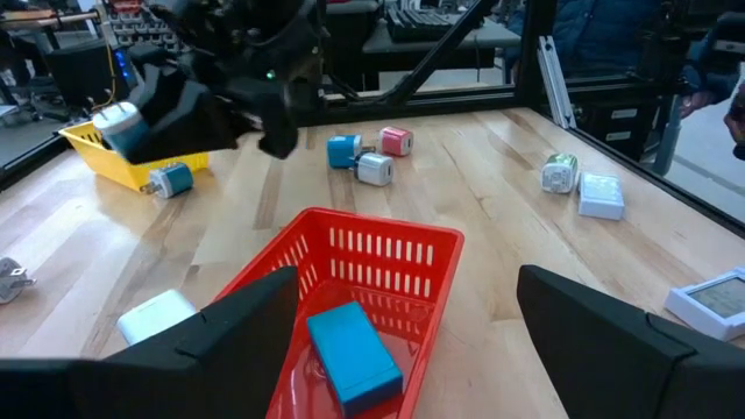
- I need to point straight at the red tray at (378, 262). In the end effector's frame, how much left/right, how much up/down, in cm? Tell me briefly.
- The gripper should go 0.9cm to the left and 6.6cm down.
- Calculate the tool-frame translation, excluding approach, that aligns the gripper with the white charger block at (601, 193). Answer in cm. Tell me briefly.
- The gripper should go 19.6cm to the right and 4.5cm down.
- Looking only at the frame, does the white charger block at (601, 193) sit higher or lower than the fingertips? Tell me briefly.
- The white charger block at (601, 193) is higher in the frame.
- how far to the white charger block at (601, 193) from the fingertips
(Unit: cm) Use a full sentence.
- From the end effector fingertips to the white charger block at (601, 193) it is 30.8cm.
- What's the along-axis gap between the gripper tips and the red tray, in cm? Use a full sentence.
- The along-axis distance from the fingertips to the red tray works out to 13.7cm.
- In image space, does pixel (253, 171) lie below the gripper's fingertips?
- No.
